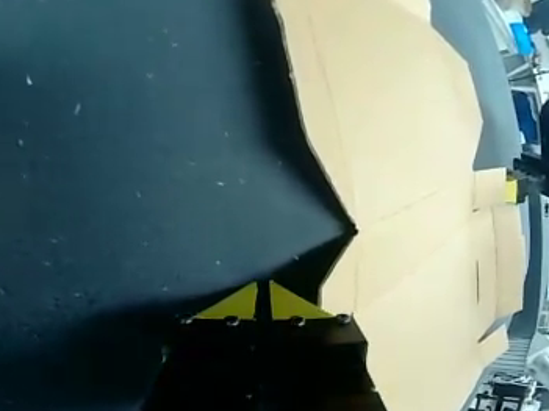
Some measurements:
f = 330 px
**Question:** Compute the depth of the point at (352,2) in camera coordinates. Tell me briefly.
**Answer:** 0.155 meters, roughly.

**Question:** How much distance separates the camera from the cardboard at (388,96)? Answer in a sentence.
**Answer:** It's about 0.162 meters away.

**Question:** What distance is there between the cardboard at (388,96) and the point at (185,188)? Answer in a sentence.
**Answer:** I'd say 0.124 meters.

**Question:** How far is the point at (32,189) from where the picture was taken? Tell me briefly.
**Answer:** Roughly 0.065 meters.

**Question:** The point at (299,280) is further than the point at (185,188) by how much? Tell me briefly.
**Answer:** 0.027 meters farther.

